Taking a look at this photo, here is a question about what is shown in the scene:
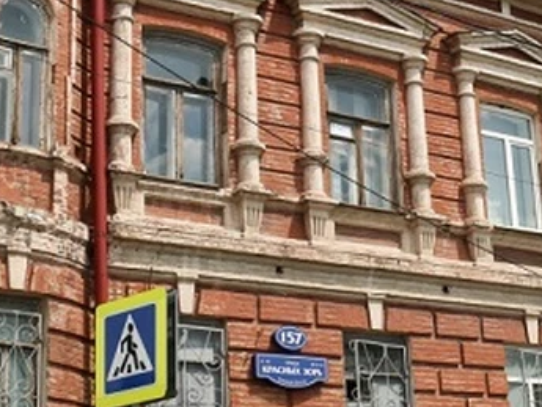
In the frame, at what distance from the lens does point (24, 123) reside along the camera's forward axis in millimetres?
13121

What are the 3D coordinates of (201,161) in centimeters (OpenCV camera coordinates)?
(-77, -48, 1429)

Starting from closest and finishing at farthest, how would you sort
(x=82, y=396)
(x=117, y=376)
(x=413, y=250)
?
(x=117, y=376) → (x=82, y=396) → (x=413, y=250)

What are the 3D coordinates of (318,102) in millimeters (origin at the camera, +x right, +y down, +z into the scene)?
(566, -1196, 14870)

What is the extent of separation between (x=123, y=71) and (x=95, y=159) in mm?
1133

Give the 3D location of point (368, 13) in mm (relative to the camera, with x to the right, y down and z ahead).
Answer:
(1225, -2386, 15635)

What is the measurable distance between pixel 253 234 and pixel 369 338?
6.16 feet

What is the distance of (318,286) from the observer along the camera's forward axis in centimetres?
1408

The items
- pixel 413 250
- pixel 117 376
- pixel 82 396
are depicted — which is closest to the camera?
pixel 117 376

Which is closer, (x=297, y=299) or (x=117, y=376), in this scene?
(x=117, y=376)

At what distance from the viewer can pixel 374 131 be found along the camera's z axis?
15.6 m

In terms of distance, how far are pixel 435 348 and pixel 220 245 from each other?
303 cm

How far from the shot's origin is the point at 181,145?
14192 mm

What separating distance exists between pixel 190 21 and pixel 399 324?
13.9 feet

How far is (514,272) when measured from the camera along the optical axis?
15.6m

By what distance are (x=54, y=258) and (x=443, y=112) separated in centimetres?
581

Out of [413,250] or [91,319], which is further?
[413,250]

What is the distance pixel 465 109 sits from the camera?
16.0 meters

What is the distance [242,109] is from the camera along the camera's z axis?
14335mm

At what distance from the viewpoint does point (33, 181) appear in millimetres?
12801

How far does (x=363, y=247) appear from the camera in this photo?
577 inches

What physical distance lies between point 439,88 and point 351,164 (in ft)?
5.85

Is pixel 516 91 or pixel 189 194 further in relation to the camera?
pixel 516 91
